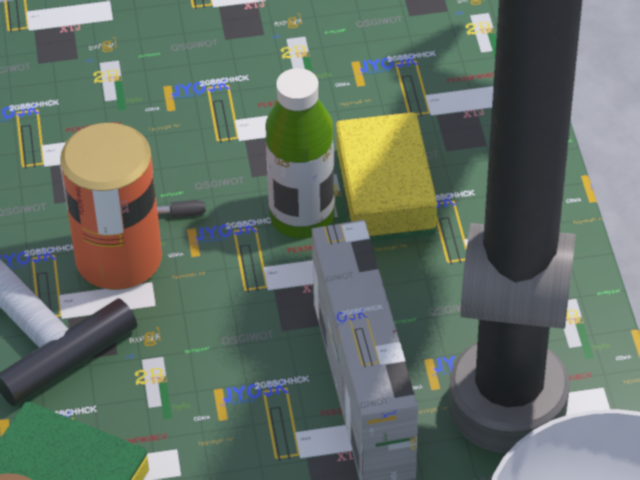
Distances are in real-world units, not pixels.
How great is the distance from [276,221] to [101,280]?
0.472 feet

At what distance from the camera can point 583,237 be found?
68.02 inches

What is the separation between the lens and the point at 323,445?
1606 millimetres

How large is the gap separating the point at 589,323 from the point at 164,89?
16.19 inches

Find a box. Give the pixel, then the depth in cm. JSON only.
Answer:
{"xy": [364, 353], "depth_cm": 154.7}

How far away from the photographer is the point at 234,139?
1800 mm

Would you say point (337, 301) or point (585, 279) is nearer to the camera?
point (337, 301)

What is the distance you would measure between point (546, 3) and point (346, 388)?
14.88 inches

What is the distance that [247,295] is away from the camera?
5.566 feet

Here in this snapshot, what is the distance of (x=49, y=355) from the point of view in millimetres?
1630

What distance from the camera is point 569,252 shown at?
1.480 meters

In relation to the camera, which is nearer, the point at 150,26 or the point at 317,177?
the point at 317,177

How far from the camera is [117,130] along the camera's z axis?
1642 millimetres

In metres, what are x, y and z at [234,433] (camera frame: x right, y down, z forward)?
(-0.061, 0.139, 1.614)

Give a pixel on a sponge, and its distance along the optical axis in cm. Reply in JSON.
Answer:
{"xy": [386, 176], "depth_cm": 172.3}

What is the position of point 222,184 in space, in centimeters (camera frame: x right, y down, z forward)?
(-7.7, -4.4, 176.9)

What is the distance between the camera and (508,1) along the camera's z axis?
4.330ft

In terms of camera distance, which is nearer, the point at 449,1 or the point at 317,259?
the point at 317,259

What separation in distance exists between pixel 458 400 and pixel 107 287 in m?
0.290
